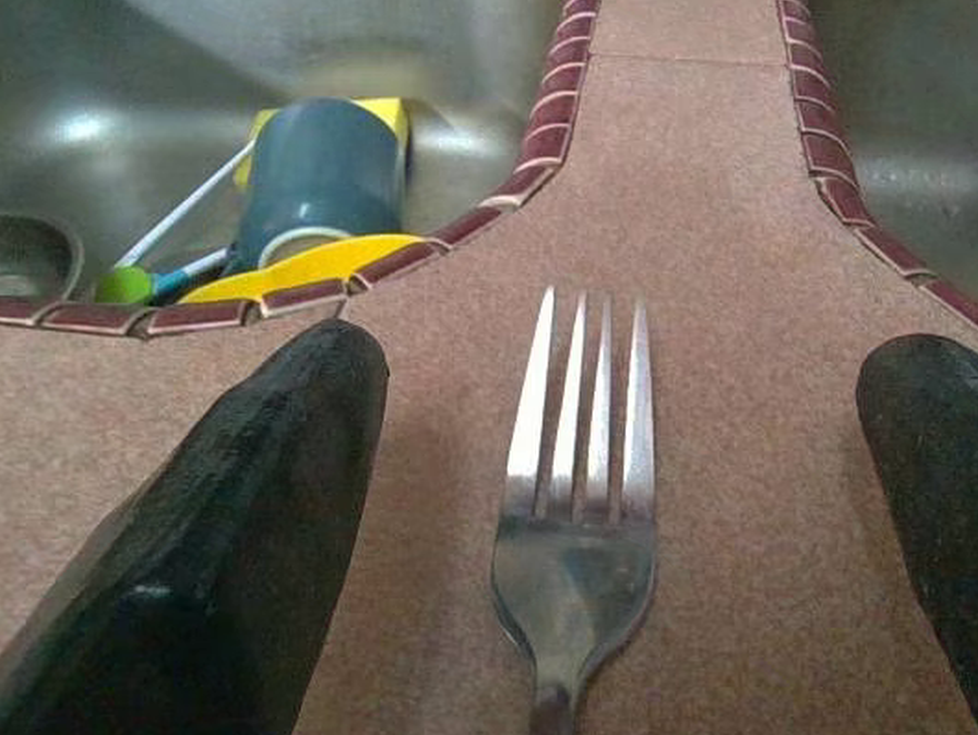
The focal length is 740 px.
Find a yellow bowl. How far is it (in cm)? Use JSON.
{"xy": [333, 259], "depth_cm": 31.4}
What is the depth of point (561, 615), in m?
0.101
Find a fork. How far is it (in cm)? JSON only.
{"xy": [571, 562], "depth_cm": 10.6}
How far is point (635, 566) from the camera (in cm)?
10.5
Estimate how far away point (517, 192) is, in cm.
17.9
